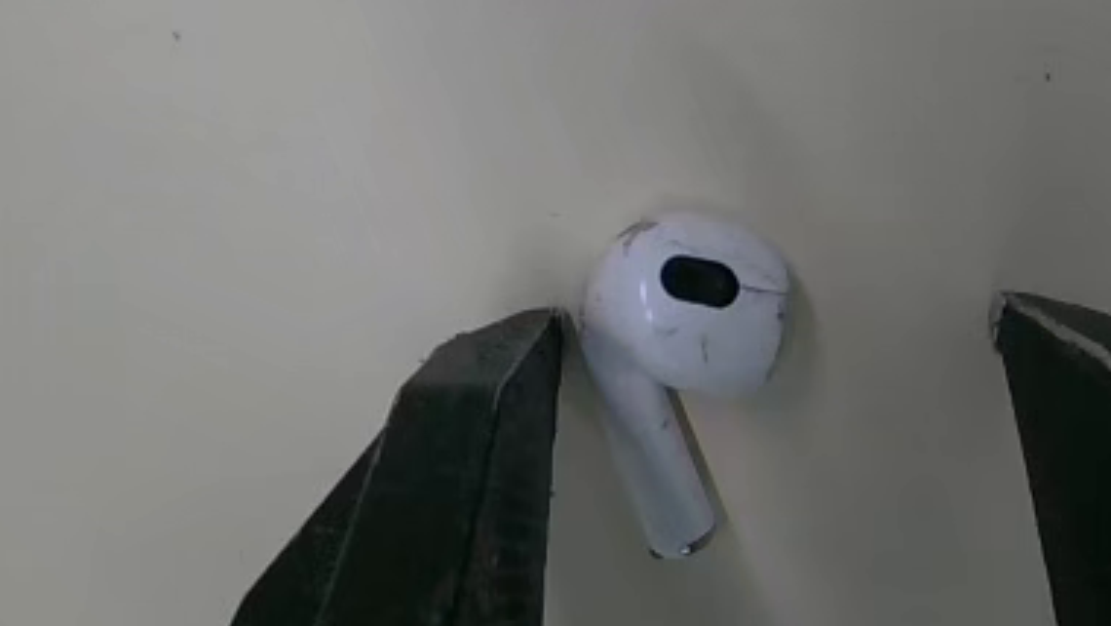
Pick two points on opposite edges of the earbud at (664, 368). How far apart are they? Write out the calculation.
True size ≈ 2.5 cm
Opposite edges: (624, 481), (718, 220)
Size in the image = √((718 − 624)² + (481 − 220)²) = 277 px
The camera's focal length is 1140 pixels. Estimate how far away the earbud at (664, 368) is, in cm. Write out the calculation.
Depth = focal length × true size / size in the image = 1140 × 2.5 / 277 = 10.3 cm
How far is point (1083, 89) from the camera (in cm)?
10.0
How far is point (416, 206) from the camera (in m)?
0.103
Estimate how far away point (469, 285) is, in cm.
10.4
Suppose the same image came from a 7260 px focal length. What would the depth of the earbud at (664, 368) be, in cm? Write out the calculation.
Depth = focal length × true size / size in the image = 7260 × 2.5 / 277 = 65.5 cm
